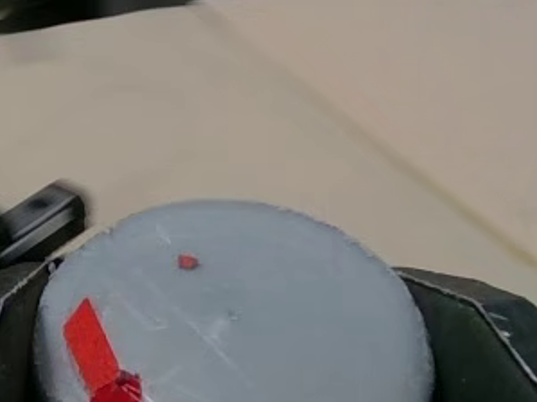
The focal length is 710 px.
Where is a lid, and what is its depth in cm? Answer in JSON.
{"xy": [232, 356], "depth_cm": 7.9}
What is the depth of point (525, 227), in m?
0.358
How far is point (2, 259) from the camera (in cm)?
15.3
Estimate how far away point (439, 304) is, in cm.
8.7
